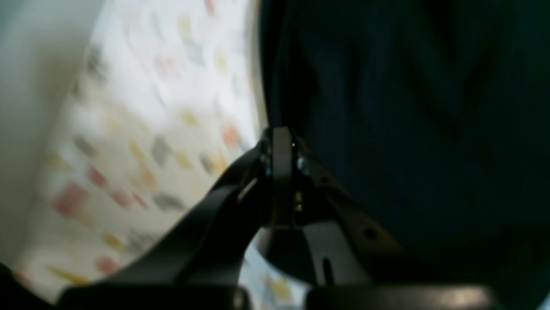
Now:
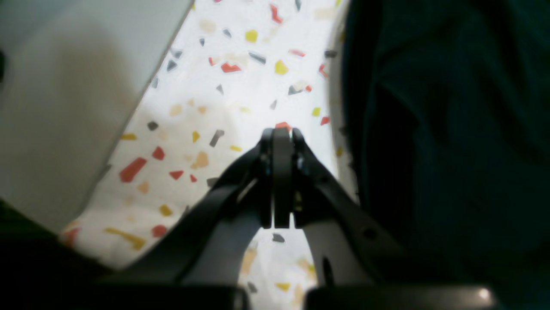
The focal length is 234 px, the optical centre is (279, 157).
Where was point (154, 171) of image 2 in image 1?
[93, 197]
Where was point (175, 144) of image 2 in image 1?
[113, 164]
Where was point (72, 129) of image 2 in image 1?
[0, 160]
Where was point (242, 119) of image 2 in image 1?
[185, 126]
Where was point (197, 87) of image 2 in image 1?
[129, 95]
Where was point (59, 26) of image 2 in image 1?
out of view
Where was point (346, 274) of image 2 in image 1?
on the gripper
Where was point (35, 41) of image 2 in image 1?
out of view
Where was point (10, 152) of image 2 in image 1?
out of view
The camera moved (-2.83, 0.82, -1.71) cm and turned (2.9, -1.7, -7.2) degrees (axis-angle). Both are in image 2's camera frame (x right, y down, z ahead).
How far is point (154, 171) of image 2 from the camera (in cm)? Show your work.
In image 1: (93, 197)
Lens distortion: small
Without the rotation = (93, 197) rotated by (-2.9, 1.7, 7.2) degrees = (99, 185)
Disparity in x = 99 - 154 = -55 px
Pixels from centre = 99 - 279 = -180 px
Depth = (focal length * move right - pixels from centre * move ahead) / disparity = (234 * (-2.83) - (-180) * (-1.71)) / (-55) = (-662.22 - 307.8) / (-55) = -970.02 / (-55) = 17.6 cm
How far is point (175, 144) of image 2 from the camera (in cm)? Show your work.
In image 1: (113, 164)
Lens distortion: small
Without the rotation = (113, 164) rotated by (-2.9, 1.7, 7.2) degrees = (123, 156)
Disparity in x = 123 - 175 = -52 px
Pixels from centre = 123 - 279 = -156 px
Depth = (focal length * move right - pixels from centre * move ahead) / disparity = (234 * (-2.83) - (-156) * (-1.71)) / (-52) = (-662.22 - 266.76) / (-52) = -928.98 / (-52) = 17.9 cm
